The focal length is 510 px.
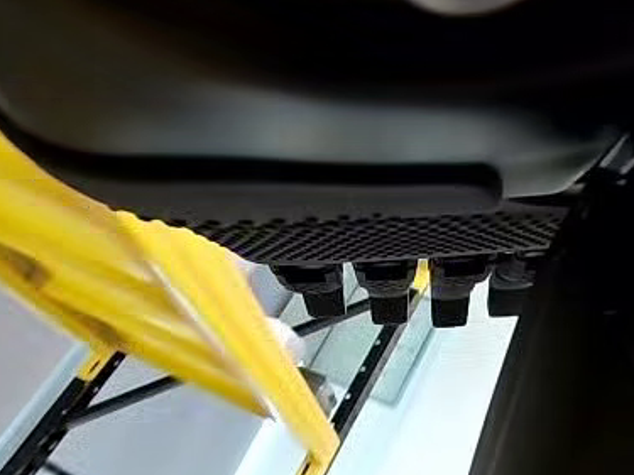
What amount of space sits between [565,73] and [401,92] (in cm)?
1.6

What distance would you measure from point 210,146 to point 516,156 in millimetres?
37

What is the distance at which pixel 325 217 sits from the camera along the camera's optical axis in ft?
0.26

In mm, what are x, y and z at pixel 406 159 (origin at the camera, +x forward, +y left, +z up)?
(63, -11, 9)

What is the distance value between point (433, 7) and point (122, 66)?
3.2 cm

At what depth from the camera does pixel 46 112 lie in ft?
0.22

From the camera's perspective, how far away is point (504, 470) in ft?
0.20

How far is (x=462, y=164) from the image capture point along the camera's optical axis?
0.06 metres

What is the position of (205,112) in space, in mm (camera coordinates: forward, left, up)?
(63, 12, 14)

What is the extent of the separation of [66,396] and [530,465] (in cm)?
92.6

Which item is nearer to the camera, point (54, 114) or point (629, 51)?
point (629, 51)

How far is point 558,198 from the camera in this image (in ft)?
0.22

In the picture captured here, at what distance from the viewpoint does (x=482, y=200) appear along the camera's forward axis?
0.07 metres

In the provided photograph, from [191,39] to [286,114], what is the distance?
11 mm

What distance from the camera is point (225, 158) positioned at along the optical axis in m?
0.07

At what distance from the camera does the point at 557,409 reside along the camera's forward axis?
0.05 metres

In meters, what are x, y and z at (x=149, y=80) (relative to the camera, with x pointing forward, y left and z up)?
(0.061, 0.017, 0.016)

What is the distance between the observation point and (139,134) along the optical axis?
6.8 cm
